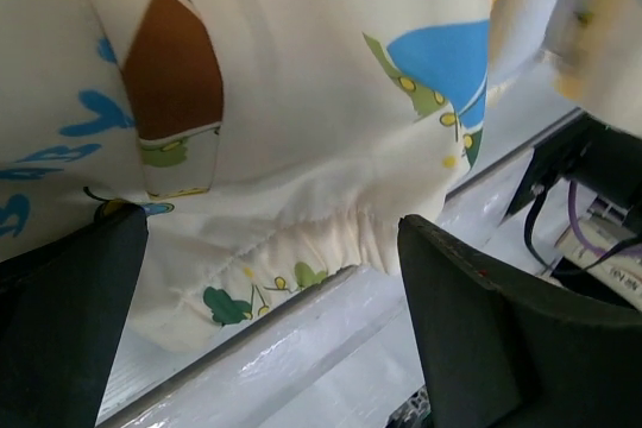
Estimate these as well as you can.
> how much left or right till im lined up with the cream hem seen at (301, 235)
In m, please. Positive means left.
-0.011
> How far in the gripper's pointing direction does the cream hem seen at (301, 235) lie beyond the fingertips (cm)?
1.7
